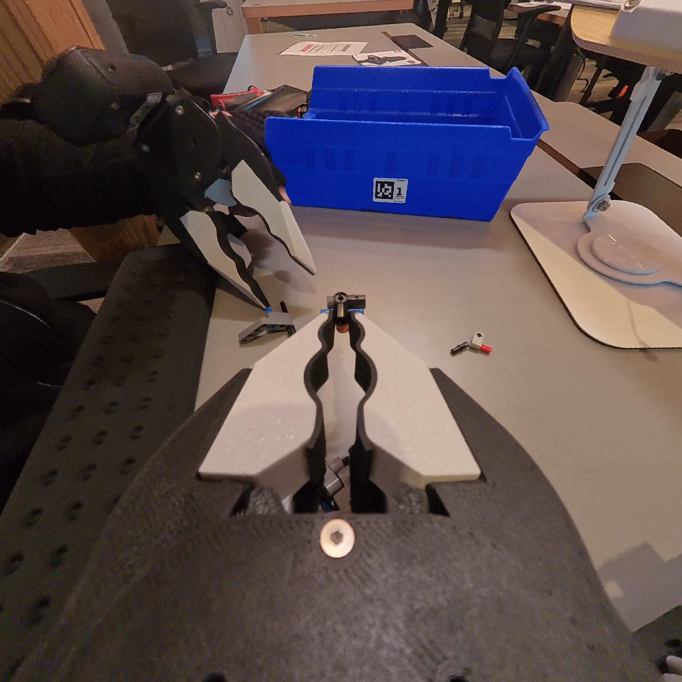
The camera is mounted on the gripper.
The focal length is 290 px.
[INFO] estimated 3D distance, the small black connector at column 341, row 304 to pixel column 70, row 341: 28.6 centimetres
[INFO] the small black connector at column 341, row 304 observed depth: 13.6 centimetres
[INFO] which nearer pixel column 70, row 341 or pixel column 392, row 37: pixel column 70, row 341
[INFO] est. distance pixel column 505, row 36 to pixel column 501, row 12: 206.8 centimetres
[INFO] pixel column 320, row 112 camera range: 45.8 centimetres
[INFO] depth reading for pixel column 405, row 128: 28.6 centimetres
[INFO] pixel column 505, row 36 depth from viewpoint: 309.8 centimetres
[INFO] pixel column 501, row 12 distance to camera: 172.6 centimetres
